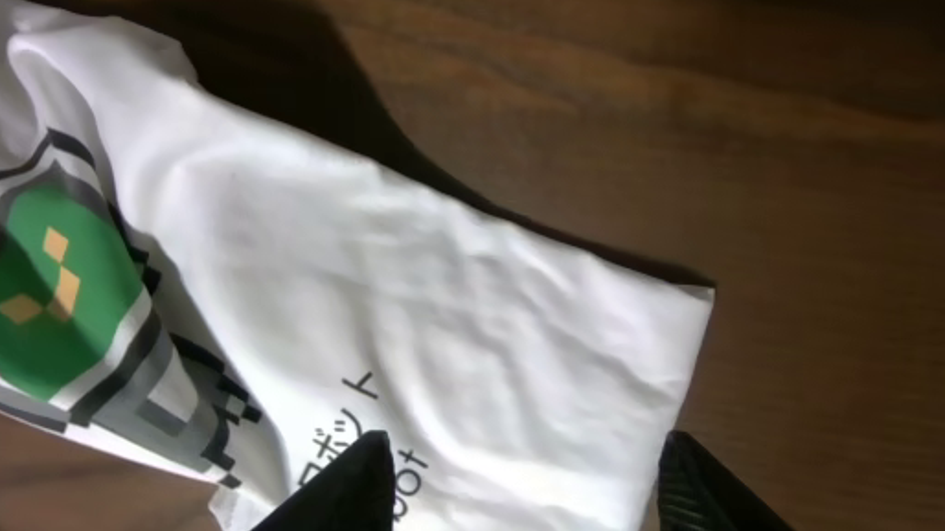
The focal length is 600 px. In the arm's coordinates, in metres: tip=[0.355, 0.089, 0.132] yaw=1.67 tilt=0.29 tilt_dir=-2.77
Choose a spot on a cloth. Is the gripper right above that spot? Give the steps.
Cloth: at (230, 300)
Going straight down, the gripper lands at: (556, 297)
Offset right in the image: about -0.127 m
Offset up in the image: about -0.002 m
Image right, in the arm's axes = (cos(yaw), sin(yaw)) = (cos(1.67), sin(1.67)) = (-0.099, 0.995)
Image up, in the arm's axes = (-sin(yaw), cos(yaw)) = (-0.995, -0.099)
Move = offset right * image right + offset up * image up = -0.127 * (-0.099, 0.995) + (-0.002) * (-0.995, -0.099) = (0.015, -0.126) m
Goal = tip + move = (0.355, 0.089) + (0.015, -0.126) = (0.370, -0.037) m
Length of the move = sqrt(0.015^2 + (-0.126)^2) = 0.127 m
Lined up (within 0.02 m)? 0.127 >= 0.02, so no
